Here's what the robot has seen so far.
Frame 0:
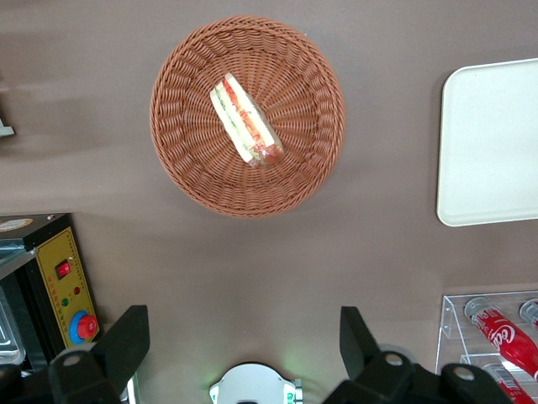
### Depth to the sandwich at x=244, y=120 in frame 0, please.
17.5 inches.

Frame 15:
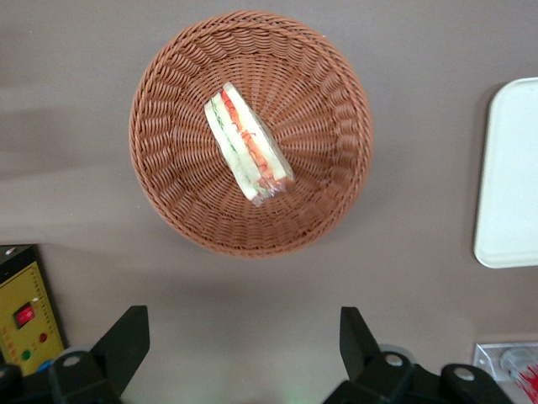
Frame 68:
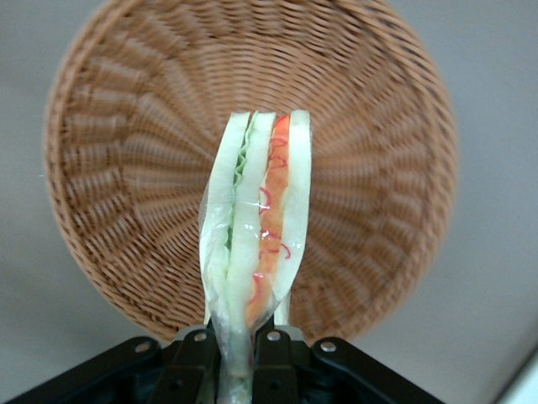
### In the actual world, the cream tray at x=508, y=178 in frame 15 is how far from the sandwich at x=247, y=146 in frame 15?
14.6 inches.

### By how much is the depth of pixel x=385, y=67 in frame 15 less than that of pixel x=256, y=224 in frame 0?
7.4 inches.

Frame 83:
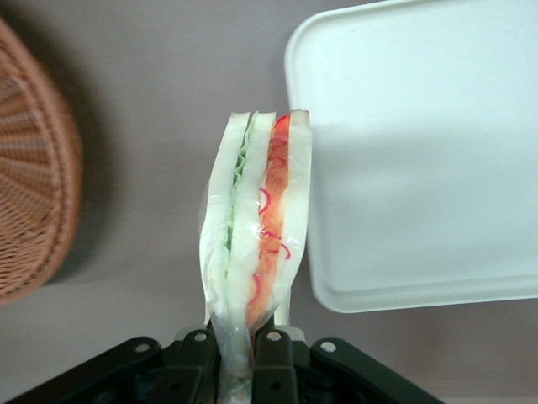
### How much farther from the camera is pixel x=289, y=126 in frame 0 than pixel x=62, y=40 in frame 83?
10.2 inches.

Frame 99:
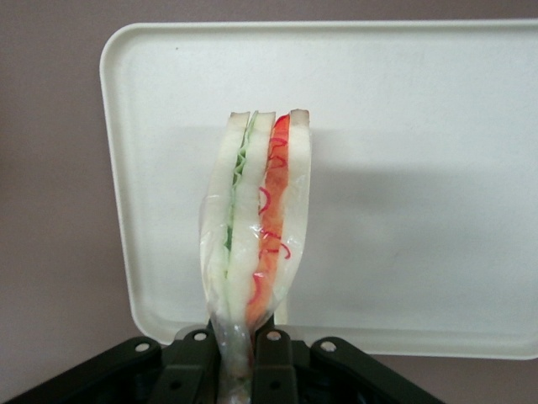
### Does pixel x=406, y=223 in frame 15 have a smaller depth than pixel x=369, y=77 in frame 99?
No.

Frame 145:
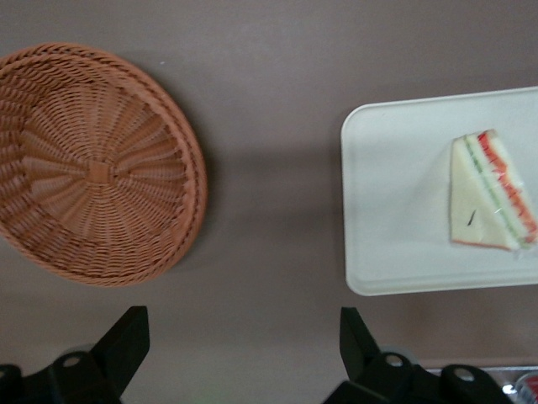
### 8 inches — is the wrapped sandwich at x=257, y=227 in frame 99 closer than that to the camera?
Yes.

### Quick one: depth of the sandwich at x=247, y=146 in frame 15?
13.7 inches.

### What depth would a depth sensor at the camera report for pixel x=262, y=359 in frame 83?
4.0 inches.

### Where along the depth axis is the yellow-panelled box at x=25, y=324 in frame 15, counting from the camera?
18.5 inches.

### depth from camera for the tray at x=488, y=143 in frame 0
21.2 inches.

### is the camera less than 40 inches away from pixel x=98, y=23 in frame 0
Yes.

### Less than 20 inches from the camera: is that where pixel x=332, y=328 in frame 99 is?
Yes.

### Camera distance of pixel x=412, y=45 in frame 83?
9.8 inches.

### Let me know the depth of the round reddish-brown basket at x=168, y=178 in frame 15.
17.1 inches.

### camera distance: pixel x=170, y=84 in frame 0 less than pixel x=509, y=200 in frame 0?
Yes.

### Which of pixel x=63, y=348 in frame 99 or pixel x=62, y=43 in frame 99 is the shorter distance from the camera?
Pixel x=62, y=43 in frame 99.

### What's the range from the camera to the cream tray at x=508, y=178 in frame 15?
17.7 inches.

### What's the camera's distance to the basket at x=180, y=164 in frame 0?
20.8 inches.

